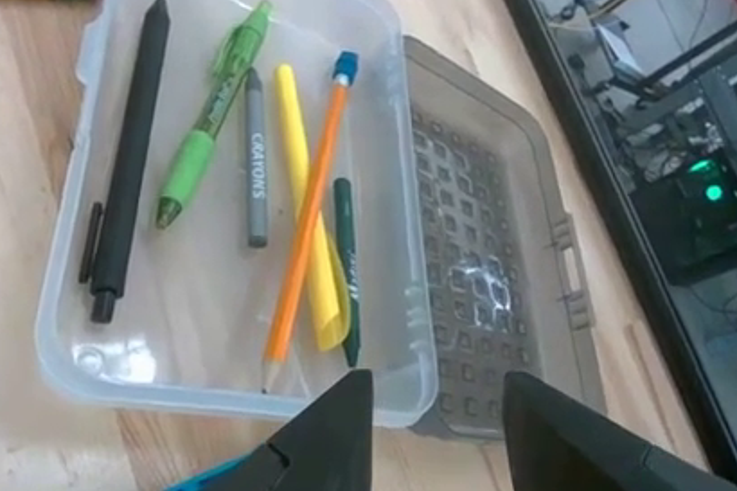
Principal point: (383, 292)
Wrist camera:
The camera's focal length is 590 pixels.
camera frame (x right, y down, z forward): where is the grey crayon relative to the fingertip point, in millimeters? (-64, -85, 137)
